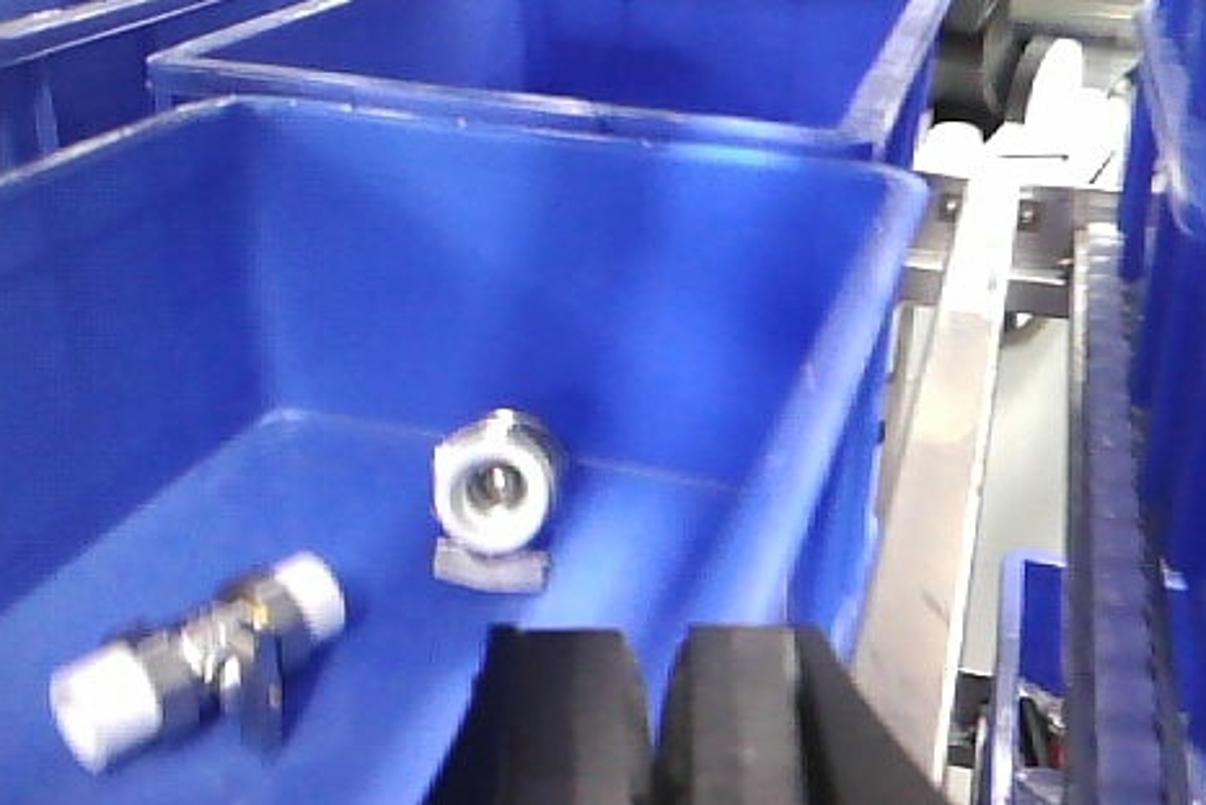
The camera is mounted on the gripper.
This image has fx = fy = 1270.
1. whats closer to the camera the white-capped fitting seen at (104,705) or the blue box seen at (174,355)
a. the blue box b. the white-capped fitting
b. the white-capped fitting
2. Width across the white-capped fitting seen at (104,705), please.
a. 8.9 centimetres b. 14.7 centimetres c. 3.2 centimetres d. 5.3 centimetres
c. 3.2 centimetres
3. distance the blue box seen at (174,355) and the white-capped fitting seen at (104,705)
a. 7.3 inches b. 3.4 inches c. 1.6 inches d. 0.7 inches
a. 7.3 inches
